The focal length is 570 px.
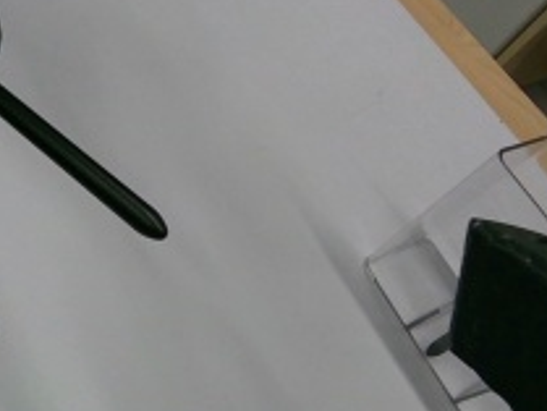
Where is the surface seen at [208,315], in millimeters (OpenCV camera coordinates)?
(-31, 52, 266)

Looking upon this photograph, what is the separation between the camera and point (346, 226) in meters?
0.338

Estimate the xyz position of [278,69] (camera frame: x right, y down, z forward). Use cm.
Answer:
(0.2, -9.1, 39.0)

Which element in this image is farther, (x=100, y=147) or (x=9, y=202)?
(x=100, y=147)

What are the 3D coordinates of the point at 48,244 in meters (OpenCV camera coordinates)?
(-0.103, 0.018, 0.248)

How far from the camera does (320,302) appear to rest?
0.300 m

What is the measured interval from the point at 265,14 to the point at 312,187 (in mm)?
151

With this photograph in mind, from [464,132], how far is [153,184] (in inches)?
9.80

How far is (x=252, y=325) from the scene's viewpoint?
0.900 ft

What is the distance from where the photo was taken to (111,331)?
24.0cm

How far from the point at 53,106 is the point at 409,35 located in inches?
12.10

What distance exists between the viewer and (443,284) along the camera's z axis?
290 mm

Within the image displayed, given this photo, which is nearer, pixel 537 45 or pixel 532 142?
pixel 532 142

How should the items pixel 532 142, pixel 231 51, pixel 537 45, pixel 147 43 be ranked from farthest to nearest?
1. pixel 537 45
2. pixel 231 51
3. pixel 147 43
4. pixel 532 142

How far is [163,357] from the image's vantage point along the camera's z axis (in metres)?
0.245

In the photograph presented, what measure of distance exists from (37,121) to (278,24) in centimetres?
29.2

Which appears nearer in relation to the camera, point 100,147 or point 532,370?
point 532,370

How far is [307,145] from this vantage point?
14.24 inches

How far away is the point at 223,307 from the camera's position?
0.273m

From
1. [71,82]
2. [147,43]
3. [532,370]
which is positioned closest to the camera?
[532,370]

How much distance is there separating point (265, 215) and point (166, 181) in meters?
0.058

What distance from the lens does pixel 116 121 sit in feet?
0.997

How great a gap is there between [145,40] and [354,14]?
19.2 centimetres
